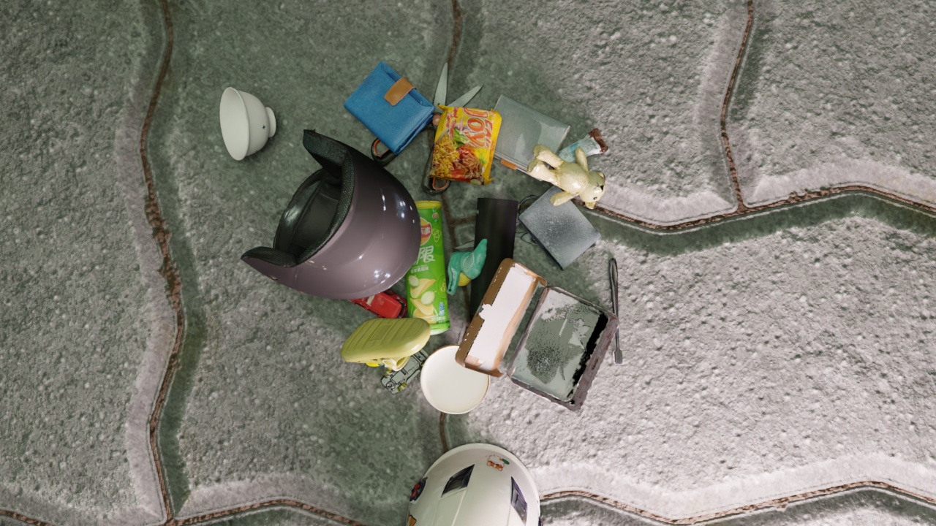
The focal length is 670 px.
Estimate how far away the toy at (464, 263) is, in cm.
108.2
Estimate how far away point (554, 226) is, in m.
1.117
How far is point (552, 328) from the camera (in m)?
1.011
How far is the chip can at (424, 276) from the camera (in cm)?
111.6
